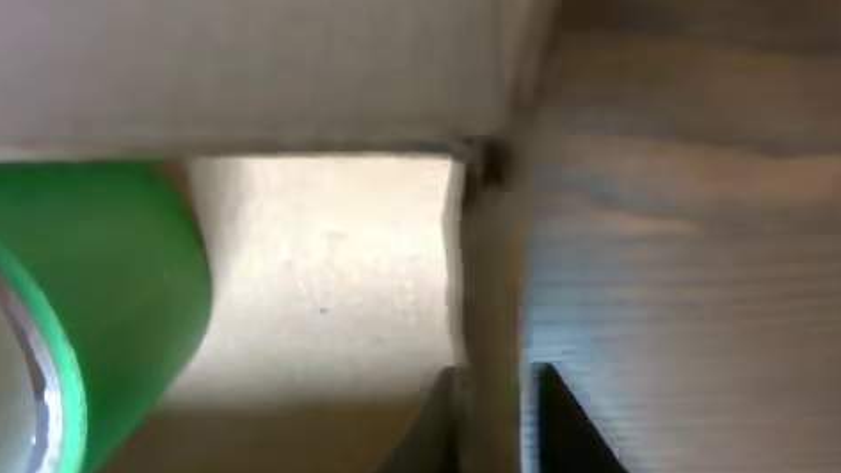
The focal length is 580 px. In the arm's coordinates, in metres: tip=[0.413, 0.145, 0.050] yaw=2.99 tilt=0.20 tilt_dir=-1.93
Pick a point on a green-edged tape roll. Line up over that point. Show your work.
Green-edged tape roll: at (80, 228)
Going straight down, the gripper lands at: (490, 269)
Offset right in the image ≈ -0.084 m
Offset up in the image ≈ 0.023 m
Image right, in the arm's axes = (cos(yaw), sin(yaw)) = (cos(2.99), sin(2.99)) = (-0.989, 0.151)
Image up, in the arm's axes = (-sin(yaw), cos(yaw)) = (-0.151, -0.989)
Move = offset right · image right + offset up · image up = -0.084 · (-0.989, 0.151) + 0.023 · (-0.151, -0.989) = (0.080, -0.035) m
Target = tip + move = (0.413, 0.145) + (0.080, -0.035) = (0.493, 0.110) m
Distance to move = √(0.080² + (-0.035)²) = 0.087 m
Lined up to begin with (within 0.02 m)? 0.087 ≥ 0.02, so no
